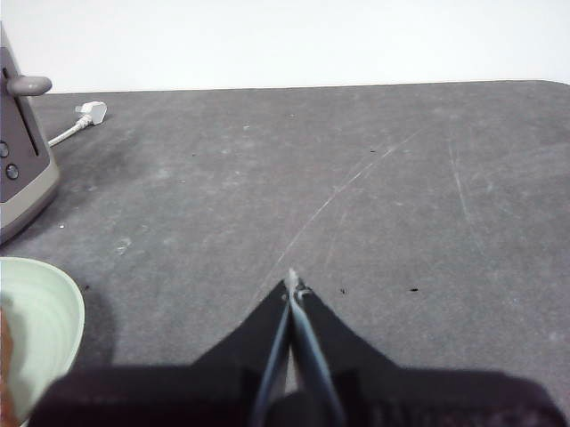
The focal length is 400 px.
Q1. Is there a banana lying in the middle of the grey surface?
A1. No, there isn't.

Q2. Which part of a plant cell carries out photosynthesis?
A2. The chloroplast

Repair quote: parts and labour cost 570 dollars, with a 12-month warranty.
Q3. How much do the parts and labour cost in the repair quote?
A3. The parts and labour cost 570 dollars.

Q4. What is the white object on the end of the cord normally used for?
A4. It is normally used to connect an appliance to an electrical outlet.

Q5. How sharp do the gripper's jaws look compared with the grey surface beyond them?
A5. The jaws look blurry, while the surface beyond them is sharper.

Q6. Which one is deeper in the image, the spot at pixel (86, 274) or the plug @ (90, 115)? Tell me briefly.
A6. Probably the plug @ (90, 115).

